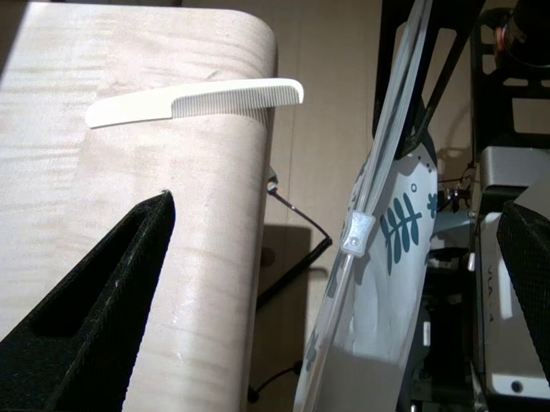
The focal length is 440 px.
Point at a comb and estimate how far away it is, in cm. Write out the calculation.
Position in the image: (193, 101)
Edges: (85, 111), (303, 90)
Apparent span = sqrt((303 - 85)^2 + (111 - 90)^2) = 219 px
Physical span ≈ 17.0 cm
Distance = focal length * physical span / apparent span = 440 * 17.0 / 219 = 34.2 cm
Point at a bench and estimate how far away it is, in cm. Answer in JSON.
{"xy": [38, 178], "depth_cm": 32.1}
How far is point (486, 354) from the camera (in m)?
0.47
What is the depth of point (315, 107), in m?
1.24
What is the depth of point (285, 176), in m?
1.17
